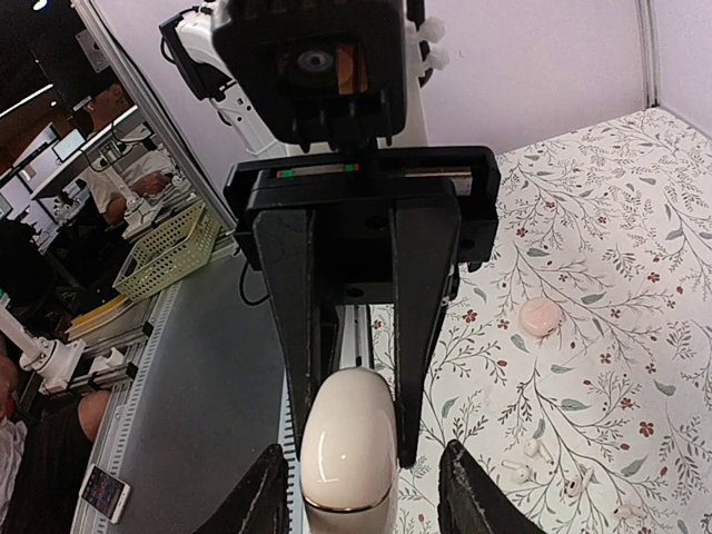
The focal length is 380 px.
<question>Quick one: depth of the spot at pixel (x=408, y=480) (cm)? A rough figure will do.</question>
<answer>35cm.</answer>
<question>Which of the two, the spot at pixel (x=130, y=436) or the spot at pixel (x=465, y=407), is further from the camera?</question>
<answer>The spot at pixel (x=130, y=436).</answer>
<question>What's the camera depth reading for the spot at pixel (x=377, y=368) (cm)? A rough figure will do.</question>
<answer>47cm.</answer>
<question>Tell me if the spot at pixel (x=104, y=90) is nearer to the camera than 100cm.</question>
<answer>Yes.</answer>
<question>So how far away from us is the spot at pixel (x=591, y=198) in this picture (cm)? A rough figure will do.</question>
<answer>51cm.</answer>
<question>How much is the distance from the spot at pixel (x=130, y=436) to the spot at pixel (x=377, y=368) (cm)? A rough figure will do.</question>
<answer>47cm.</answer>
